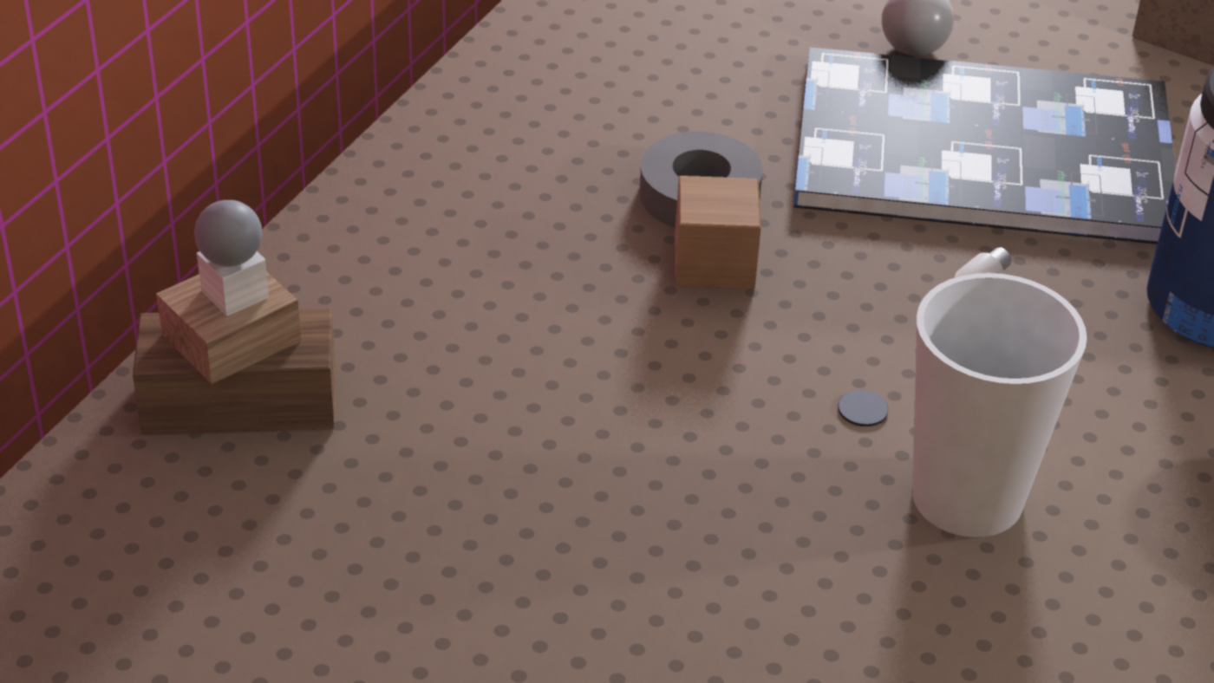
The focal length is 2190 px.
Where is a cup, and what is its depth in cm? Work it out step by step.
Position in the image: (982, 415)
Edges: (996, 533), (1002, 274)
Apparent span = √((1002 - 996)² + (533 - 274)²) = 259 px
Real span ≈ 12.0 cm
Depth = focal length × real span / apparent span = 2190 × 12.0 / 259 = 101.5 cm
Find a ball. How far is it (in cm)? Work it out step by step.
Position in the image: (228, 233)
Edges: (194, 233), (261, 233)
Apparent span = 261 - 194 = 67 px
Real span ≈ 3.0 cm
Depth = focal length × real span / apparent span = 2190 × 3.0 / 67 = 98.1 cm
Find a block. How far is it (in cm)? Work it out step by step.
Position in the image: (231, 334)
Edges: (172, 344), (286, 289)
Apparent span = √((286 - 172)² + (344 - 289)²) = 127 px
Real span ≈ 6.0 cm
Depth = focal length × real span / apparent span = 2190 × 6.0 / 127 = 103.5 cm
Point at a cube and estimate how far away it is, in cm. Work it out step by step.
Position in the image: (717, 232)
Edges: (715, 287), (719, 178)
Apparent span = √((719 - 715)² + (287 - 178)²) = 109 px
Real span ≈ 5.7 cm
Depth = focal length × real span / apparent span = 2190 × 5.7 / 109 = 114.5 cm
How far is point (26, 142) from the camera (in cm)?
109.4
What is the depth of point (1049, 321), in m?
0.98
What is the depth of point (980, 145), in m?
1.22
